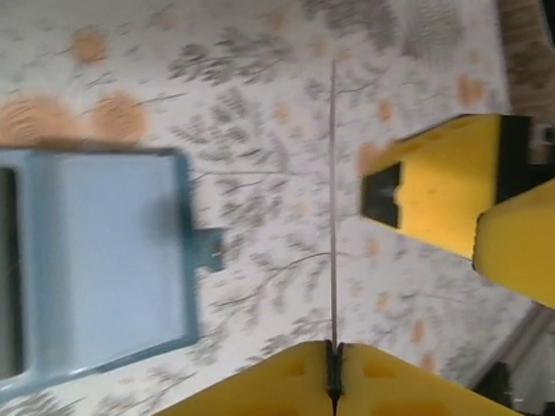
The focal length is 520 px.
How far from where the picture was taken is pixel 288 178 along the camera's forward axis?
35.1 centimetres

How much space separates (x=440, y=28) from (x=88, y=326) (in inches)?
17.83

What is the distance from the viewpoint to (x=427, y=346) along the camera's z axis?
0.479m

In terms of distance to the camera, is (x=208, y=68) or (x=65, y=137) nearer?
(x=65, y=137)

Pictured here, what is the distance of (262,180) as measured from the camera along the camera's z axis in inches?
13.18

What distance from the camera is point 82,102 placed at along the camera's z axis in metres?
0.252

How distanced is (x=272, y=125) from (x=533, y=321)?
0.520 meters

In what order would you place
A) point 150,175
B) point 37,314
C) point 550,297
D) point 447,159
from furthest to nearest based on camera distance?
point 150,175 > point 37,314 > point 447,159 > point 550,297

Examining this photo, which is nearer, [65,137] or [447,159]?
[447,159]

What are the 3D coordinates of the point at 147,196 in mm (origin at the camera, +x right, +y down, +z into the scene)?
(-64, -6, 264)

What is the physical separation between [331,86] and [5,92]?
0.752 ft

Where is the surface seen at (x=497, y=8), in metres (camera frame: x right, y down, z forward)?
(0.292, -0.265, 0.649)

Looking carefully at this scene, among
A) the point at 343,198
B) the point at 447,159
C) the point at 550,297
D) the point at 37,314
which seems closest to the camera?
the point at 550,297

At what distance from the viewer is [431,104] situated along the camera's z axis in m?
0.503

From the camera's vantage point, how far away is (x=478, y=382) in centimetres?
55.7

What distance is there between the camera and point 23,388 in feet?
0.749

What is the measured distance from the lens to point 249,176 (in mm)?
327

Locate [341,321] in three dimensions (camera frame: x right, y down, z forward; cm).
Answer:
(4.8, 8.5, 38.9)

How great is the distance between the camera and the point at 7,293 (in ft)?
0.719

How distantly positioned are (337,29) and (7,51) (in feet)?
0.801

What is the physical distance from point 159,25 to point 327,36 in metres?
0.150

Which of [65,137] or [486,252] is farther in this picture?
[65,137]

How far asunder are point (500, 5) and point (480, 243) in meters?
0.715
